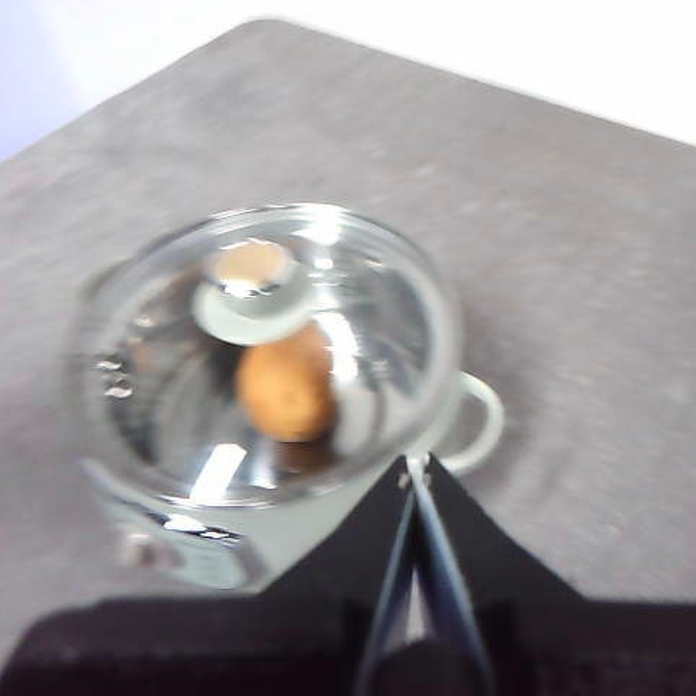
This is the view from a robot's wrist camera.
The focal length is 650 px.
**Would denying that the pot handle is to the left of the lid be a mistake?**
no

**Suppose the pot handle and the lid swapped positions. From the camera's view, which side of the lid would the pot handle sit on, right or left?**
left

